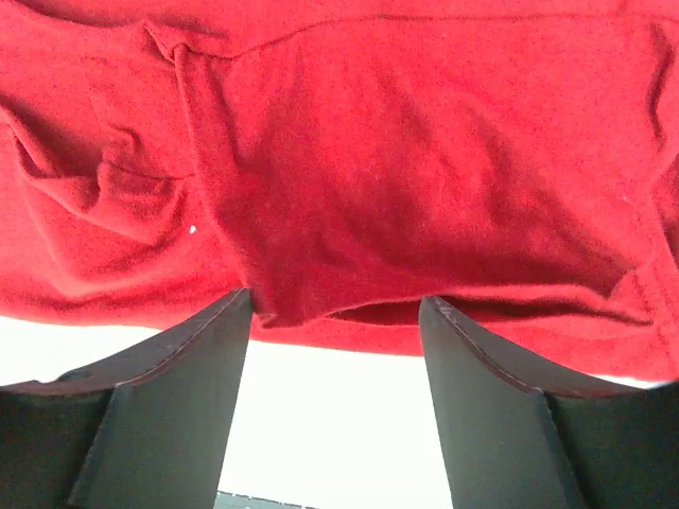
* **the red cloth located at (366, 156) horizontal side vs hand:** Right.
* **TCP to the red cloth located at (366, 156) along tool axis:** 6.3 centimeters.
